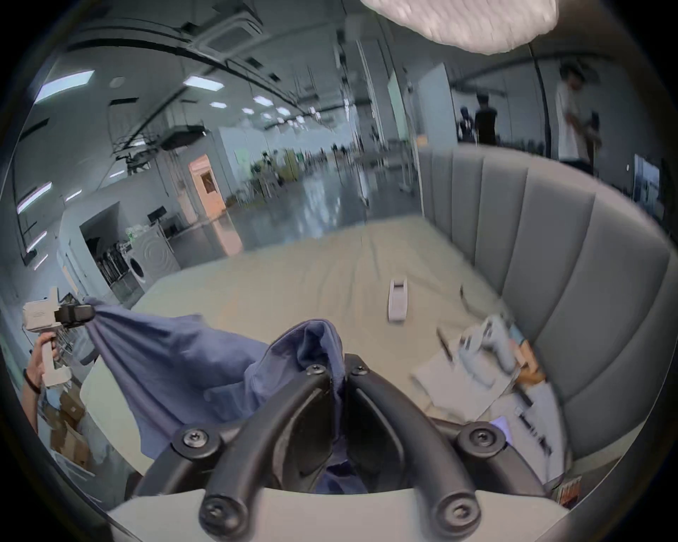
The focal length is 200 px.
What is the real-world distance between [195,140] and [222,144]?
1.149m

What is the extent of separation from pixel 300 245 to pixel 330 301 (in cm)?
51.8

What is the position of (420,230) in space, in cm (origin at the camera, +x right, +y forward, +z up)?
(37.9, 87.7, 19.2)

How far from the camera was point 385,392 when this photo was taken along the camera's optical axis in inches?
2.79

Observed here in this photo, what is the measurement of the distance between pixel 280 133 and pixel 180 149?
369.0cm

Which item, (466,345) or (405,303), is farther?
(405,303)

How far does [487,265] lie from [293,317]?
57.5 cm

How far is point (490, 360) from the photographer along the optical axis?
32.5 centimetres

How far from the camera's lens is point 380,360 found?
0.424 m

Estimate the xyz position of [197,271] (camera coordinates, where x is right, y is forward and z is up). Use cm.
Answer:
(-92.7, 110.5, -0.5)

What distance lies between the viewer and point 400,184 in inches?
144.36

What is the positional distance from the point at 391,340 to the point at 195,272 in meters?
1.273

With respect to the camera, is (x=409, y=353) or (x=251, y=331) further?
(x=251, y=331)

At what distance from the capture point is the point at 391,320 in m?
0.511

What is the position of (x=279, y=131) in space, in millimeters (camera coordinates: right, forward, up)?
(-1962, 5353, 4586)

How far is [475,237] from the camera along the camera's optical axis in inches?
17.79

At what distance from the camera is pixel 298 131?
5.406 meters

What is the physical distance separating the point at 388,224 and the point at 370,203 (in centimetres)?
223.9

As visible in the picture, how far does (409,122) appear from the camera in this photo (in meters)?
2.630

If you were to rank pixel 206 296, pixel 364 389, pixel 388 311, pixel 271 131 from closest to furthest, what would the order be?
pixel 364 389
pixel 388 311
pixel 206 296
pixel 271 131

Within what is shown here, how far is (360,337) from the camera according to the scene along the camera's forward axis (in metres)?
0.489

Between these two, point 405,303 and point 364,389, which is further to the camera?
point 405,303

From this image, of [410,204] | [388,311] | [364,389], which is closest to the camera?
[364,389]
